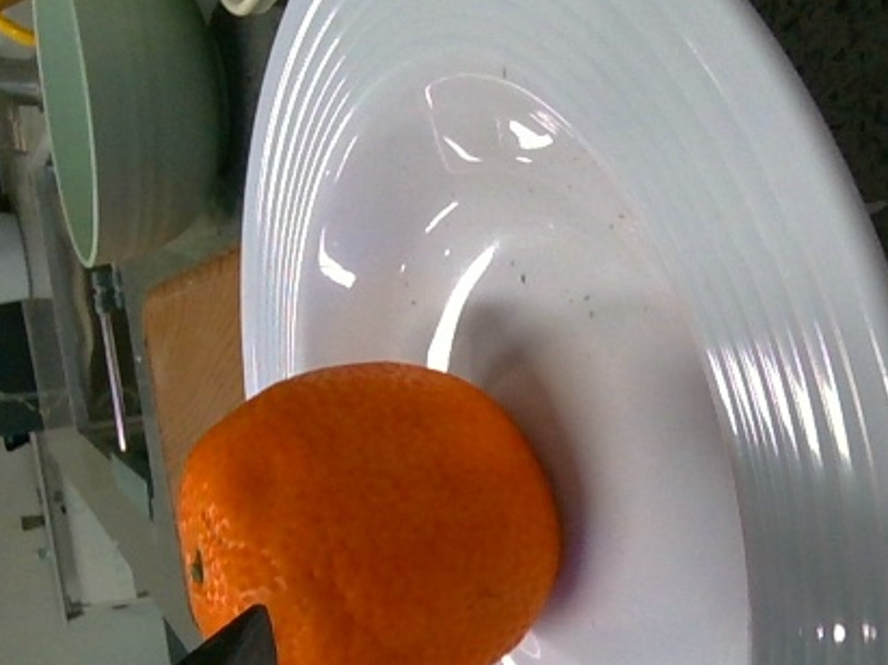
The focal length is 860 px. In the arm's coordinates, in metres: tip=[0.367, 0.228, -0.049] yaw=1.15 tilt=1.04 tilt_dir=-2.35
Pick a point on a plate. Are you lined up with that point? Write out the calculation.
Plate: pixel (549, 178)
Where the gripper would land if it went straight down: (848, 562)
Error right in the image ≈ -0.059 m
Error up in the image ≈ 0.056 m
Image right, in the arm's axes = (cos(yaw), sin(yaw)) = (cos(1.15), sin(1.15)) = (0.408, 0.913)
Image up, in the arm's axes = (-sin(yaw), cos(yaw)) = (-0.913, 0.408)
Move = error right × image right + error up × image up = -0.059 × (0.408, 0.913) + 0.056 × (-0.913, 0.408) = (-0.075, -0.031) m
Target = tip + move = (0.367, 0.228) + (-0.075, -0.031) = (0.292, 0.197) m
Distance to move = √((-0.075)² + (-0.031)²) = 0.081 m
Lined up (within 0.02 m)? 0.081 ≥ 0.02, so no
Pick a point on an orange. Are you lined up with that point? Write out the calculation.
Orange: pixel (368, 501)
Where the gripper would land if it went straight down: (848, 562)
Error right in the image ≈ -0.060 m
Error up in the image ≈ 0.000 m
Image right, in the arm's axes = (cos(yaw), sin(yaw)) = (cos(1.15), sin(1.15)) = (0.408, 0.913)
Image up, in the arm's axes = (-sin(yaw), cos(yaw)) = (-0.913, 0.408)
Move = error right × image right + error up × image up = -0.060 × (0.408, 0.913) + 0.000 × (-0.913, 0.408) = (-0.024, -0.055) m
Target = tip + move = (0.367, 0.228) + (-0.024, -0.055) = (0.343, 0.173) m
Distance to move = √((-0.024)² + (-0.055)²) = 0.060 m
Lined up (within 0.02 m)? 0.060 ≥ 0.02, so no
